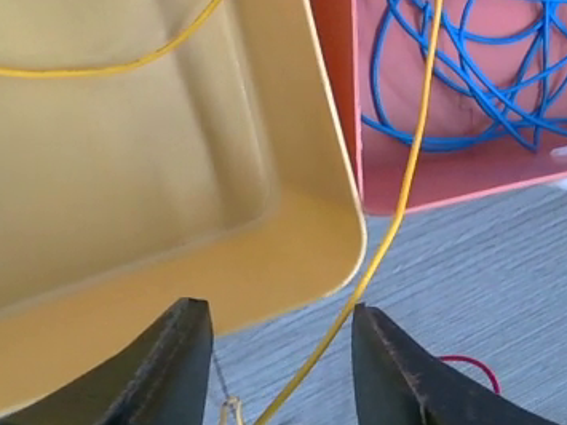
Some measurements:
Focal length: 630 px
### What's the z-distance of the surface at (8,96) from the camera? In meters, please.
0.179

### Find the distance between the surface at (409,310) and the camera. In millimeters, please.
241

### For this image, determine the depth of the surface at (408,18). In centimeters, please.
22.0

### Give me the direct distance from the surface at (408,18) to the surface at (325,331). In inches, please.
4.5

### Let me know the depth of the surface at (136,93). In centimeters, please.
19.0

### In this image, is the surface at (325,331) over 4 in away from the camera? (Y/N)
Y

